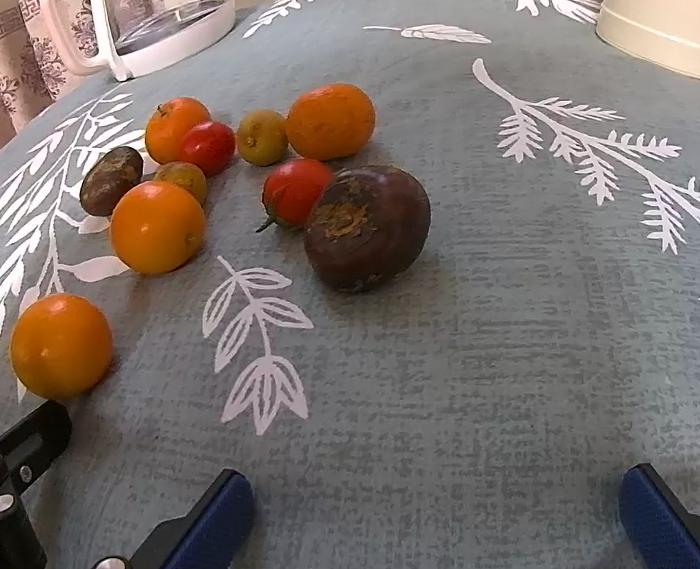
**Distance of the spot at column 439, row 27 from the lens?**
31 centimeters

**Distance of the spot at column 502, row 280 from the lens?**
14 centimeters

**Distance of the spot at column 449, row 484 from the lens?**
10 centimeters

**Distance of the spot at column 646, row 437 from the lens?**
10 centimeters

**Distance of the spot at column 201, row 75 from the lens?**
33 centimeters

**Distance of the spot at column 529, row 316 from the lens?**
13 centimeters

